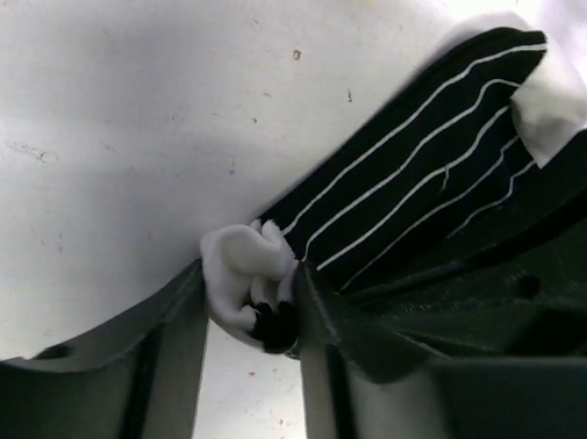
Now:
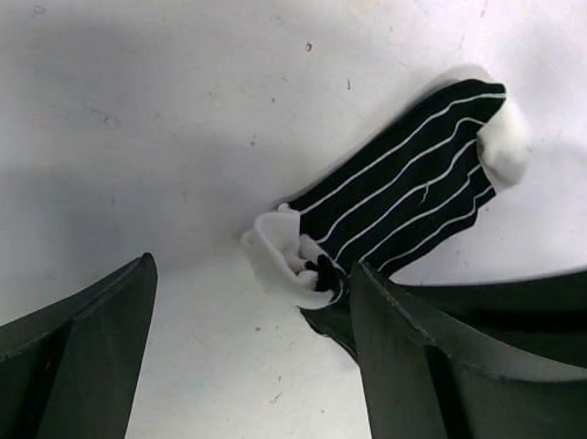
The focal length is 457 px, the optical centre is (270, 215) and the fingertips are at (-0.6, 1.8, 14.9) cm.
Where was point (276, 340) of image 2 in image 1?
[274, 383]
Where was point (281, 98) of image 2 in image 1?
[264, 117]
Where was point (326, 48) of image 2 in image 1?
[318, 54]
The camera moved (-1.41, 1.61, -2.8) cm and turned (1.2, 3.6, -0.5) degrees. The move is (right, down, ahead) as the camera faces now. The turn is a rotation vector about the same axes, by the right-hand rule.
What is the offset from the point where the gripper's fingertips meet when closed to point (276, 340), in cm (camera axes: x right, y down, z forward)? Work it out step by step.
Same point in image 1: (274, 383)
Lens distortion: small
Corrected for the turn = (274, 383) rotated by (-1.2, -3.6, 0.5) degrees = (244, 394)
Parallax in y = 394 - 340 = 54 px
Pixels from centre = 394 - 215 = 179 px
Depth = (focal length · move down - pixels from centre · move ahead) / parallax = (457 · 1.61 - 179 · (-2.8)) / 54 = (735.77 - (-501.2)) / 54 = 1236.97 / 54 = 22.9 cm
Right of the camera = (x - centre x) · depth / focal length = (276 - 270) · 22.9 / 457 = 0.3 cm
Down from the camera = (y - centre y) · depth / focal length = (340 - 215) · 22.9 / 457 = 6.3 cm
From the fingertips = (right, down, depth) - fingertips = (0.3, 6.3, 22.9) - (-0.6, 1.8, 14.9) = (0.9, 4.5, 8.0) cm
Would the fingertips close on that exact spot? no
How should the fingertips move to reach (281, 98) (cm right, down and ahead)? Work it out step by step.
Same point in image 1: (264, 117)
Lens distortion: small
Corrected for the turn = (264, 117) rotated by (-1.2, -3.6, 0.5) degrees = (236, 127)
Parallax in x = 236 - 281 = -45 px
Pixels from centre = 236 - 270 = -34 px
Depth = (focal length · move right - pixels from centre · move ahead) / parallax = (457 · (-1.41) - (-34) · (-2.8)) / (-45) = (-644.37 - 95.2) / (-45) = -739.57 / (-45) = 16.4 cm
Right of the camera = (x - centre x) · depth / focal length = (281 - 270) · 16.4 / 457 = 0.4 cm
Down from the camera = (y - centre y) · depth / focal length = (98 - 215) · 16.4 / 457 = -4.2 cm
From the fingertips = (right, down, depth) - fingertips = (0.4, -4.2, 16.4) - (-0.6, 1.8, 14.9) = (1.0, -6.0, 1.5) cm
Would the fingertips close on that exact spot? no
